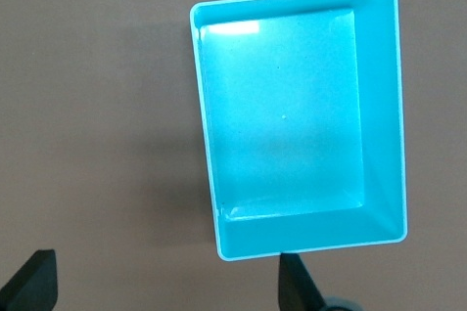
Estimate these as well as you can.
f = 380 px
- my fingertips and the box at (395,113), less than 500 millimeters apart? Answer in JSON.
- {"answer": true}
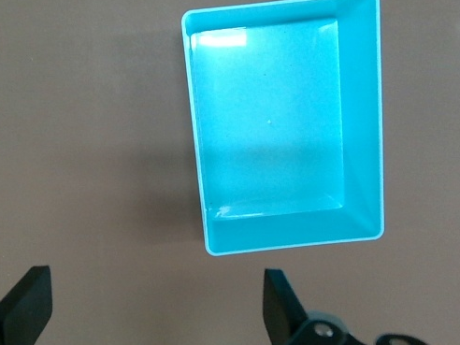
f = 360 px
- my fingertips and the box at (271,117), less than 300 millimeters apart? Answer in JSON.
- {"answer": false}
